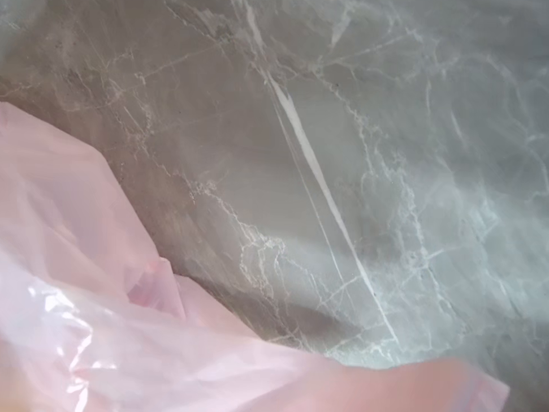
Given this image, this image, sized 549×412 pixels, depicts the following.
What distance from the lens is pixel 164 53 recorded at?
229mm

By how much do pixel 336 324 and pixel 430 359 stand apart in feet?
0.151

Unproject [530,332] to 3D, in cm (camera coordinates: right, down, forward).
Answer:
(10.6, 4.9, 14.4)

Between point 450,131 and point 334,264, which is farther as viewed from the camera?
point 334,264

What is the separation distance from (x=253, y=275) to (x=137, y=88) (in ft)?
0.411

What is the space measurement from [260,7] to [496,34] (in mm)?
112

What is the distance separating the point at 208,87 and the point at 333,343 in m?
0.143

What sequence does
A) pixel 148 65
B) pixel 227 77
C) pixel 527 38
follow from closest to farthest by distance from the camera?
pixel 527 38 < pixel 227 77 < pixel 148 65

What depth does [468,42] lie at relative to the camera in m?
0.156

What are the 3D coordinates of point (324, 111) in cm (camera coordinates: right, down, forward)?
(2.5, -4.2, 18.6)

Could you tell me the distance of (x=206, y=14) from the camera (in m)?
0.216

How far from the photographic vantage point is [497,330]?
0.149 m

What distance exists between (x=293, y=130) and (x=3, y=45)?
0.756ft

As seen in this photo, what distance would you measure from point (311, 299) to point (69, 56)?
0.211 meters

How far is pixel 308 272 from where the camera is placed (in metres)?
0.190

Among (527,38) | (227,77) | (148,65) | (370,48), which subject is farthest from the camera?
(148,65)

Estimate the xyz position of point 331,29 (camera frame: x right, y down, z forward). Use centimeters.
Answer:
(2.8, -7.7, 18.3)

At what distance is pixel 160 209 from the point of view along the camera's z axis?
234 mm

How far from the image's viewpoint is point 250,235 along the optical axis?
0.673ft

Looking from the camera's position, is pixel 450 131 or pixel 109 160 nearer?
pixel 450 131

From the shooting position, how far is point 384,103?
6.77 inches

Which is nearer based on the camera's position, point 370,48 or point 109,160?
point 370,48

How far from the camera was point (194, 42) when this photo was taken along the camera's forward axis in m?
0.220
